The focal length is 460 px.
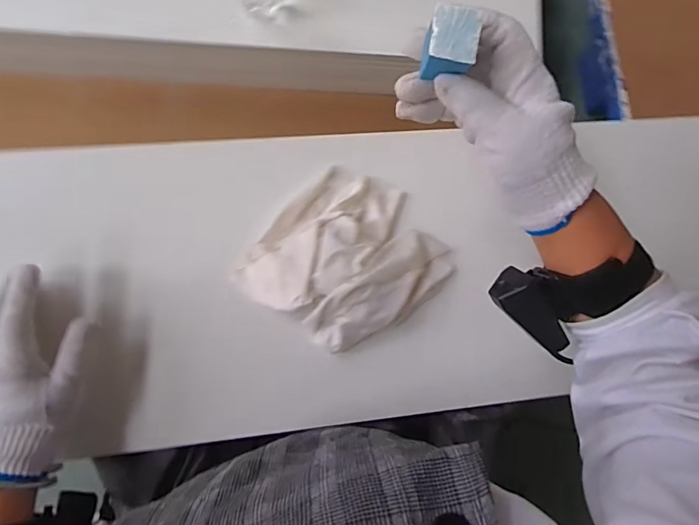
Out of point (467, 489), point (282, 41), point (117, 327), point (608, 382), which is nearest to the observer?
point (467, 489)

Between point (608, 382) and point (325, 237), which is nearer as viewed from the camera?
point (608, 382)

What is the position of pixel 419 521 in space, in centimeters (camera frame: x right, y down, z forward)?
(3.7, 13.8, 24.6)

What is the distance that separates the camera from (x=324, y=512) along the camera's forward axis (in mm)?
249

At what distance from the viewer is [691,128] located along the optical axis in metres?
0.59

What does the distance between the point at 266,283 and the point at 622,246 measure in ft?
0.92

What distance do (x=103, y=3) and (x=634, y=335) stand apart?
4.339 ft

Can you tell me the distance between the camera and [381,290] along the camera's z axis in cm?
42.6

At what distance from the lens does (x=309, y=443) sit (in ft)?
1.18

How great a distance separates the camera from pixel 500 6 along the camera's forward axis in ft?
2.33

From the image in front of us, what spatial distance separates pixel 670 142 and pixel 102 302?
702 millimetres

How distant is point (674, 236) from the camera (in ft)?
2.06

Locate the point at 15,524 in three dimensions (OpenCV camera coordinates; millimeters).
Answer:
(-258, 202, 356)

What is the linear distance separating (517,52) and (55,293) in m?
0.42

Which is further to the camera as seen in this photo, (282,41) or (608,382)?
(282,41)

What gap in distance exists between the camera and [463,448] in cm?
27.7

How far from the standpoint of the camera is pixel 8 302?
356 mm

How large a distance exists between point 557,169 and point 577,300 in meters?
0.11

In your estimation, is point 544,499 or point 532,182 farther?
point 544,499

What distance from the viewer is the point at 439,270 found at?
466mm

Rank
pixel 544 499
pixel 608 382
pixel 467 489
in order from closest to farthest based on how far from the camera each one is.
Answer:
pixel 467 489, pixel 608 382, pixel 544 499

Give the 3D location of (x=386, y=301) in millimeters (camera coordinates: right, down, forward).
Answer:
(34, 36, 430)

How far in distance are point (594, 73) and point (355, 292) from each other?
0.81 metres
